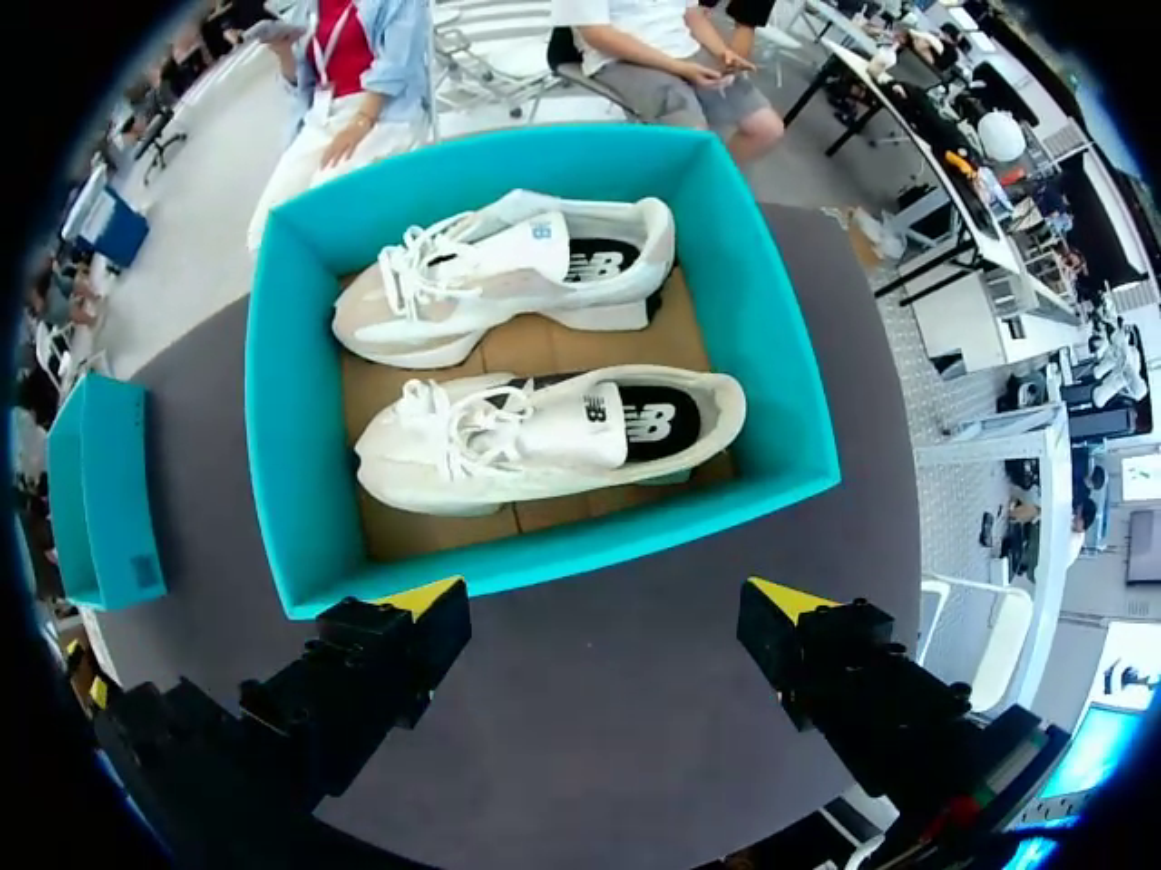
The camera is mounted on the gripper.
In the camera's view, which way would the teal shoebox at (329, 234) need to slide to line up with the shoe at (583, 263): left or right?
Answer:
right
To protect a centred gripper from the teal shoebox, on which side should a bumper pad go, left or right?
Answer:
left
